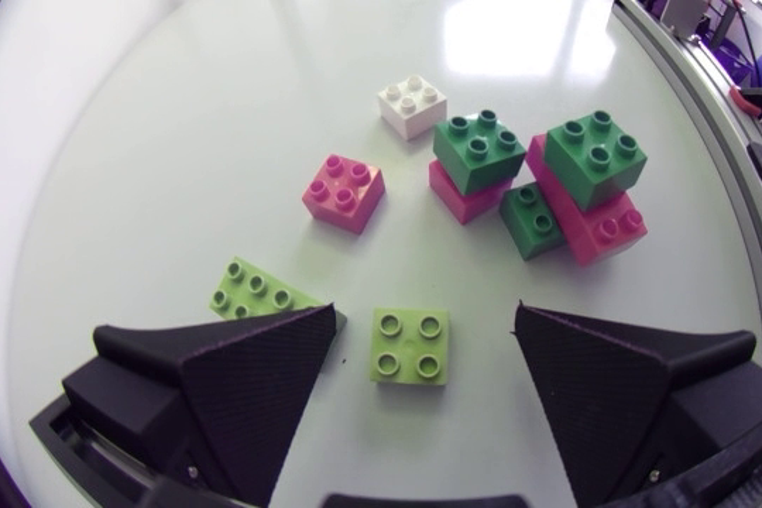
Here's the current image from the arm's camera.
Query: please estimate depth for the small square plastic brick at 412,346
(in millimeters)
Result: Approximately 120 millimeters.
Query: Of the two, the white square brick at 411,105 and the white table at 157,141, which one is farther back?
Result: My answer is the white table.
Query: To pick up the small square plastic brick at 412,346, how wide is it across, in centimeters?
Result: Around 3.0 centimeters across.
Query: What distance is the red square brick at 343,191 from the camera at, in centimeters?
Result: Looks like 15.2 centimeters.
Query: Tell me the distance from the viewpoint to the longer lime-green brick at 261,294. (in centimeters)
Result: It's 13.0 centimeters away.
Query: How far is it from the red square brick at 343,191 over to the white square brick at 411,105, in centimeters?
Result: ~6.6 centimeters
